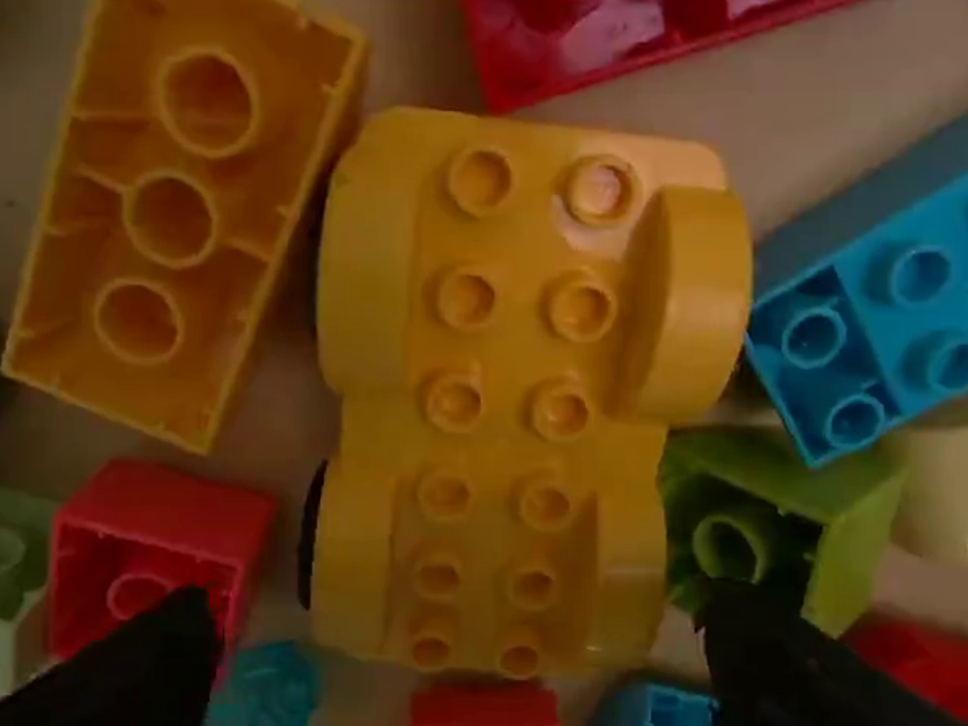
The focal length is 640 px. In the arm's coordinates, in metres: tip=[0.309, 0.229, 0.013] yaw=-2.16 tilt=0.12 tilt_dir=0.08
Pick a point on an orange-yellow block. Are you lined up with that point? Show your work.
Orange-yellow block: at (185, 206)
Where the gripper would land: (465, 583)
Gap right in the picture ≈ -0.040 m
Gap up in the picture ≈ 0.058 m
Picture right, in the arm's axes = (cos(yaw), sin(yaw)) = (cos(-2.16), sin(-2.16)) = (-0.556, -0.831)
Picture up, in the arm's axes = (-sin(yaw), cos(yaw)) = (0.831, -0.556)
Move = gap right × picture right + gap up × picture up = -0.040 × (-0.556, -0.831) + 0.058 × (0.831, -0.556) = (0.070, 0.001) m
Target = tip + move = (0.309, 0.229) + (0.070, 0.001) = (0.379, 0.230) m
Distance to move = √(0.070² + 0.001²) = 0.070 m
Lined up (within 0.02 m)? 0.070 ≥ 0.02, so no
